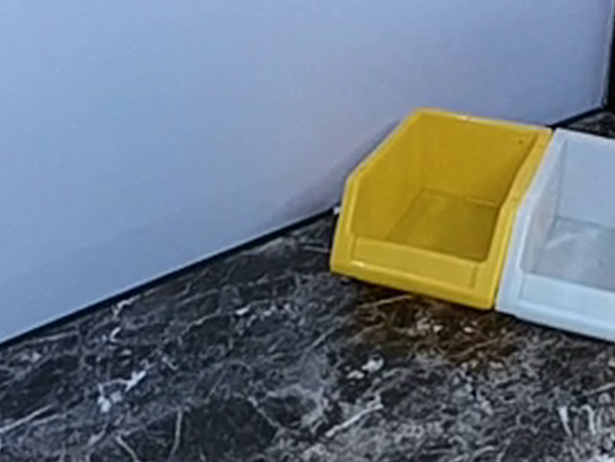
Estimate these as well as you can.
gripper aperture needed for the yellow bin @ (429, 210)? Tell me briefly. Probably around 4.7 inches.
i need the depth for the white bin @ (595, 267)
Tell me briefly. Estimated at 22.7 inches.
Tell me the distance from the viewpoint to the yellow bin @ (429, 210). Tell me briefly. Maybe 25.7 inches.
